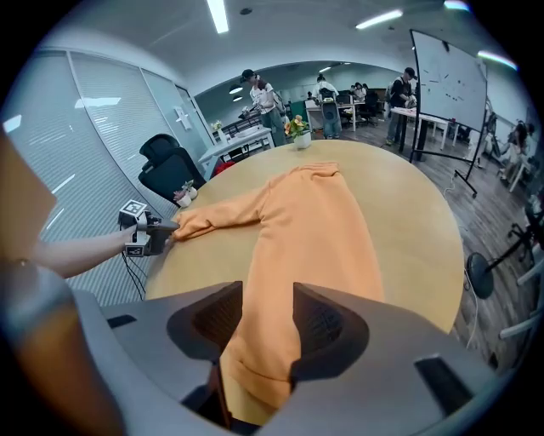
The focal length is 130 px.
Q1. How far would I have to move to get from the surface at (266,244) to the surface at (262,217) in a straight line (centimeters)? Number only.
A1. 7.5

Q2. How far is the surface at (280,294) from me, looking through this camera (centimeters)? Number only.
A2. 17.7

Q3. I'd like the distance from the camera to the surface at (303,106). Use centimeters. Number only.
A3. 277.2

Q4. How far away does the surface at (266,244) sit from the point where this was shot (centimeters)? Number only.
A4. 25.1

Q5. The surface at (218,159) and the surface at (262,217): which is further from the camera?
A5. surface at (218,159)

